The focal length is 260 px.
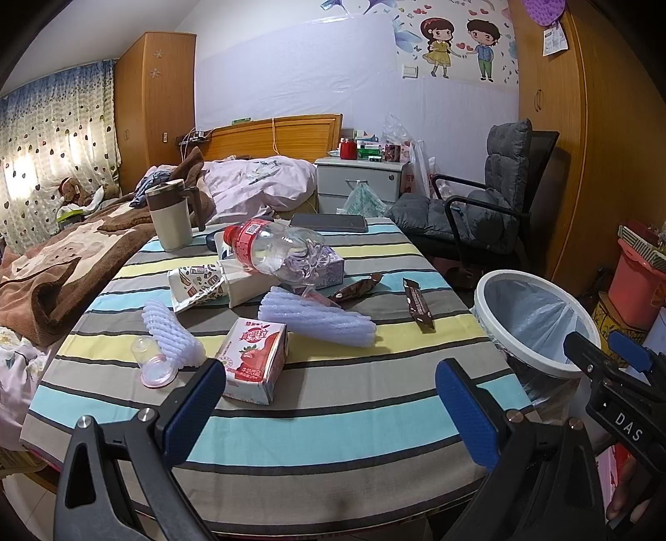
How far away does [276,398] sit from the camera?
199 mm

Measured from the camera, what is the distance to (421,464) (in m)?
0.146

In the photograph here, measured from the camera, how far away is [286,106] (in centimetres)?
140.0

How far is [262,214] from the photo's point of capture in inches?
35.31

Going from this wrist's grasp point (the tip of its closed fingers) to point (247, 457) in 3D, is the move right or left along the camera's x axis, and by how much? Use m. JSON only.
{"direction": "left", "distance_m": 0.060}

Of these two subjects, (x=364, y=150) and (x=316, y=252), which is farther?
(x=364, y=150)

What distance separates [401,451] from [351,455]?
0.038 meters

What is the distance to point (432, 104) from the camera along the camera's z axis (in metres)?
1.078

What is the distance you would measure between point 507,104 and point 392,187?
0.936 m

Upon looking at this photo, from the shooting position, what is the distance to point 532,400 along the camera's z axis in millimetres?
229

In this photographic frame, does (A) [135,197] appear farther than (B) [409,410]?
Yes

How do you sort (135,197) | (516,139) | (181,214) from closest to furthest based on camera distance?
(181,214)
(516,139)
(135,197)

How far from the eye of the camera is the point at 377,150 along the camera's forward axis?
3.622 feet

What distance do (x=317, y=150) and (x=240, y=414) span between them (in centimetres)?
149.5

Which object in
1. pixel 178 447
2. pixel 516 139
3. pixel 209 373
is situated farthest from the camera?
pixel 516 139

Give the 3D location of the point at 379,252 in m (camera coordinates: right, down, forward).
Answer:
(0.085, -0.058, 0.426)

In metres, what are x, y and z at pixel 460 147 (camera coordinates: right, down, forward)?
(0.727, -0.769, 1.131)

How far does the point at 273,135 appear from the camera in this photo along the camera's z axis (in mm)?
1436

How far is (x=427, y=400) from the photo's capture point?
0.194m

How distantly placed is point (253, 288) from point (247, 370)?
12.8cm

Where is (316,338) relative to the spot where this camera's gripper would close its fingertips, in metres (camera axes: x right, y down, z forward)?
(-0.013, 0.019, 0.130)

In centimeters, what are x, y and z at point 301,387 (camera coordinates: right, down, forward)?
(-2.4, 8.8, 21.1)

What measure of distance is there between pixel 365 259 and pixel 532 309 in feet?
1.091

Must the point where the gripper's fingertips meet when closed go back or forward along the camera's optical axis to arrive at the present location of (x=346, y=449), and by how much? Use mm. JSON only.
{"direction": "forward", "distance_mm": 31}

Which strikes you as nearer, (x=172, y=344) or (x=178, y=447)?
(x=178, y=447)

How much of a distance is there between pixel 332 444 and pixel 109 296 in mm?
410

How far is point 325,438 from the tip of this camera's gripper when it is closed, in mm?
89
